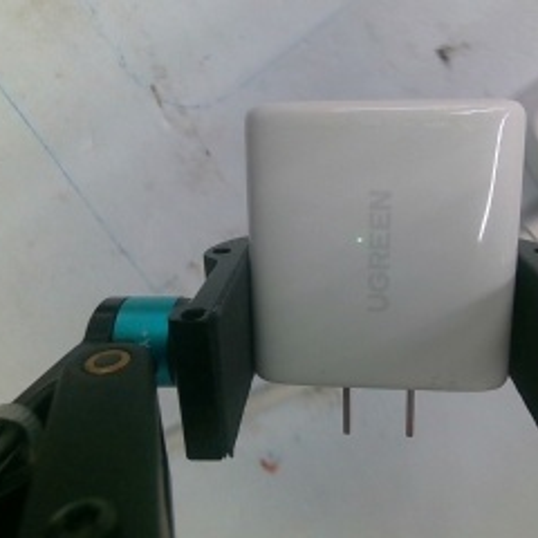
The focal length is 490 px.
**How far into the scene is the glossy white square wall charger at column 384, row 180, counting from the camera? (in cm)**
8.6 cm

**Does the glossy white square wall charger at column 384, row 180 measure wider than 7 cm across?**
No

